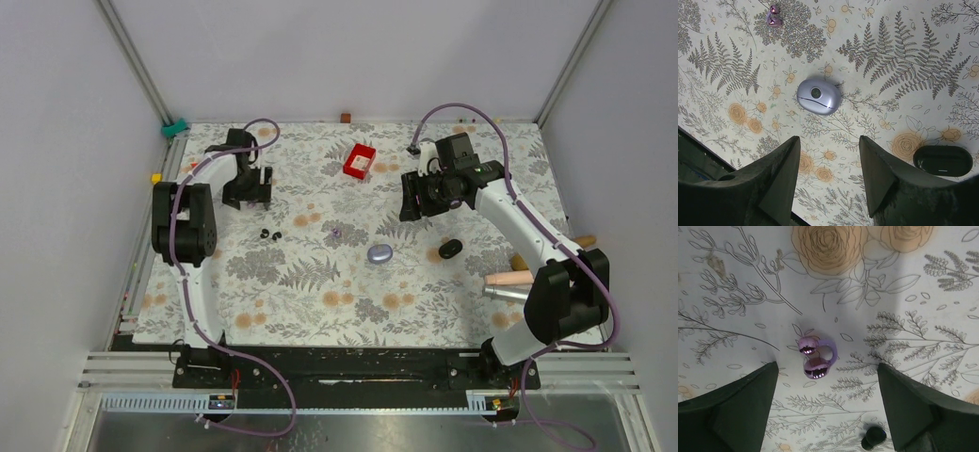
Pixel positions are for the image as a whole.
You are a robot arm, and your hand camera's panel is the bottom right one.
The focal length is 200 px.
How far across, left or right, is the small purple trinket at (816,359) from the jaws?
left 0.3 inches

